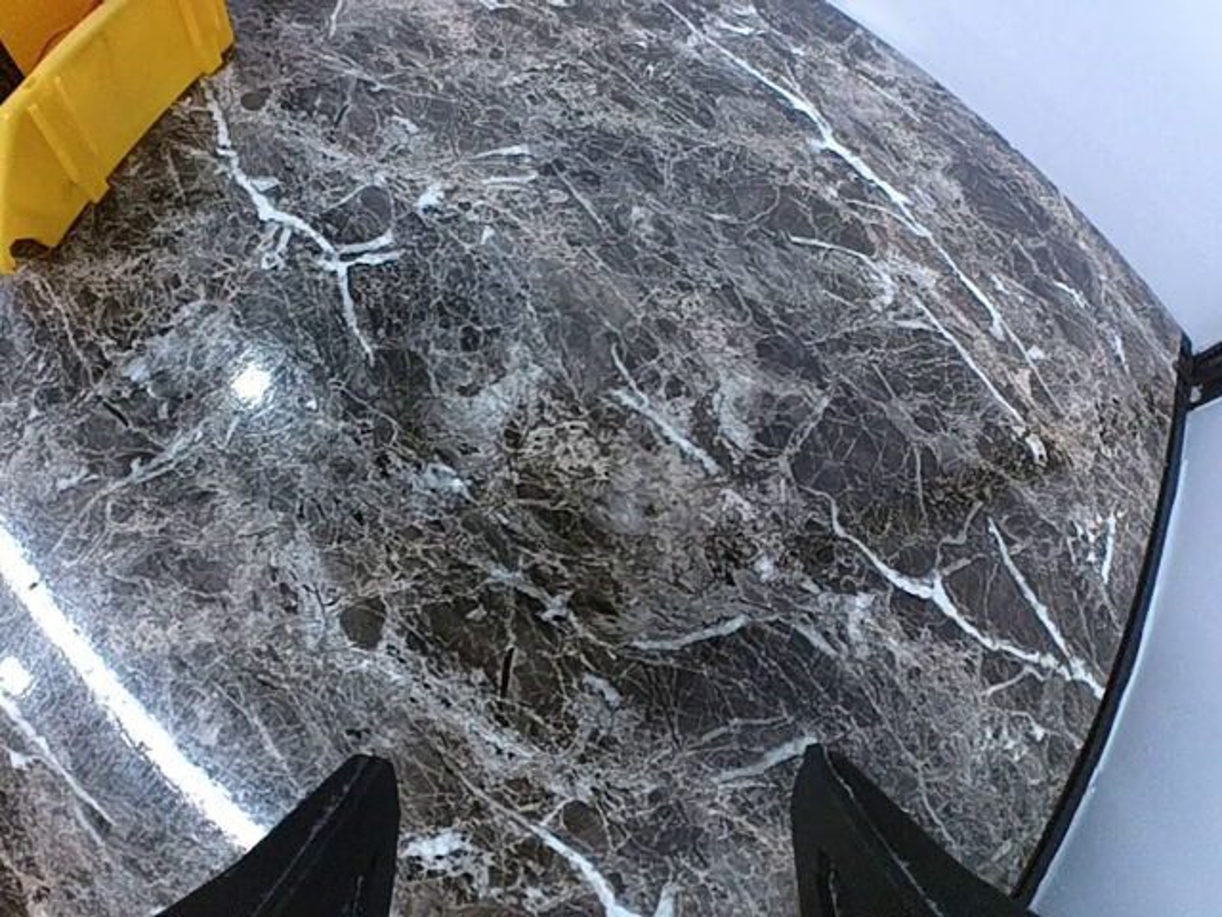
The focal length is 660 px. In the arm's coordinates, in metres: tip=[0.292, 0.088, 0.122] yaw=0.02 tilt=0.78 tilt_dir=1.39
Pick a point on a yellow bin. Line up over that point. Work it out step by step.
Yellow bin: at (79, 113)
Spot straight below the gripper: (528, 727)
Offset right in the picture: about -0.202 m
Offset up in the picture: about 0.213 m
Picture right, in the arm's axes = (cos(yaw), sin(yaw)) = (cos(0.02), sin(0.02)) = (1.000, 0.020)
Picture up, in the arm's axes = (-sin(yaw), cos(yaw)) = (-0.020, 1.000)
Move = offset right * picture right + offset up * picture up = -0.202 * (1.000, 0.020) + 0.213 * (-0.020, 1.000) = (-0.206, 0.209) m
Target = tip + move = (0.292, 0.088) + (-0.206, 0.209) = (0.086, 0.297) m
Distance to move = sqrt((-0.206)^2 + 0.209^2) = 0.293 m
Lined up to begin with (within 0.02 m)? 0.293 >= 0.02, so no
